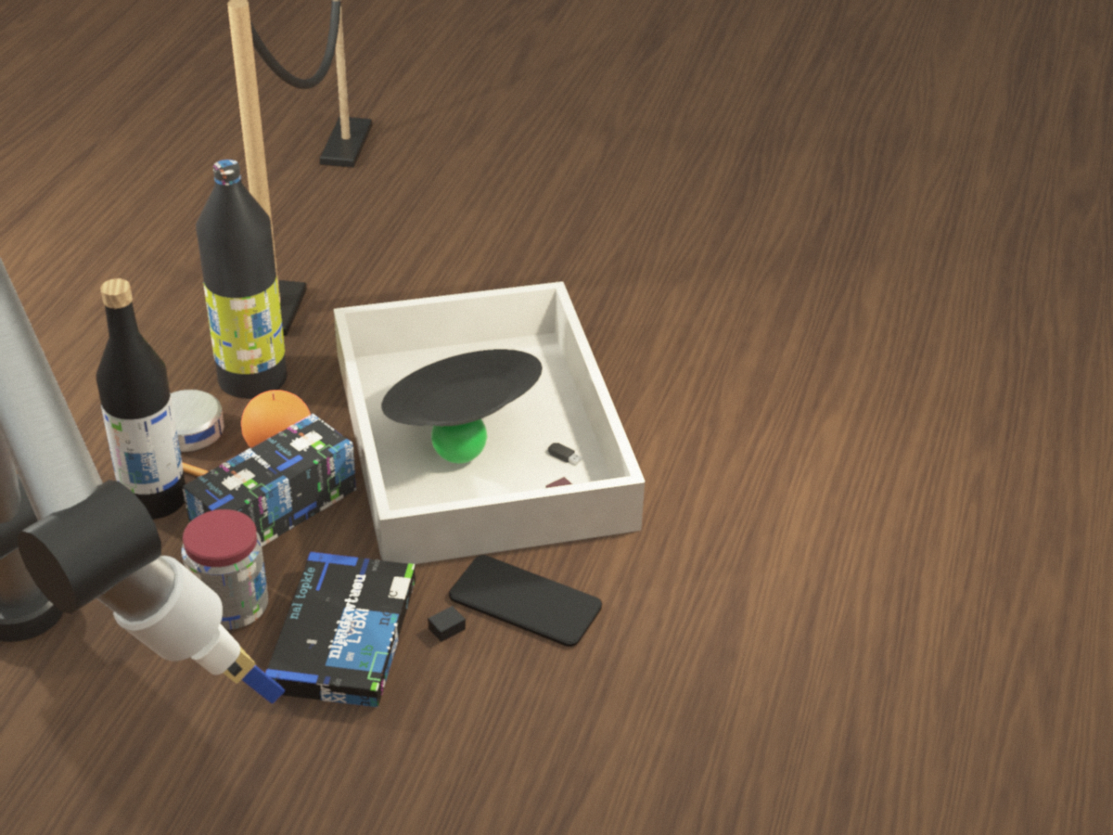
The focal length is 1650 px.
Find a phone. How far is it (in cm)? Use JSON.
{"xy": [526, 600], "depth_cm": 180.7}
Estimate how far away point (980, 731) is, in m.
1.689
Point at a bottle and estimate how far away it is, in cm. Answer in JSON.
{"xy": [240, 288], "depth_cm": 197.2}
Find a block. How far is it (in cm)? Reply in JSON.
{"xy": [446, 623], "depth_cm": 176.6}
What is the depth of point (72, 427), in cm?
127.0
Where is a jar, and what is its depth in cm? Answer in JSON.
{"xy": [228, 563], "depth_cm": 171.4}
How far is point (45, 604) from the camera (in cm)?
175.3
